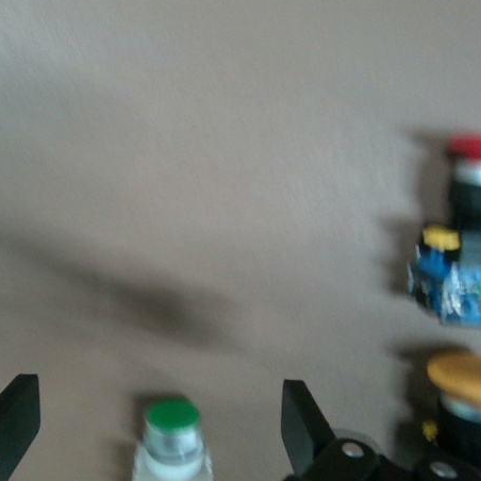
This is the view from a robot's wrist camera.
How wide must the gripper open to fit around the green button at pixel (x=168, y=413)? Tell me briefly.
Measured across, the green button at pixel (x=168, y=413) comes to 2.5 centimeters.
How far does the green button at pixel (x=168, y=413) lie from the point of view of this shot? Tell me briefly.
The green button at pixel (x=168, y=413) is at a depth of 19.6 centimeters.
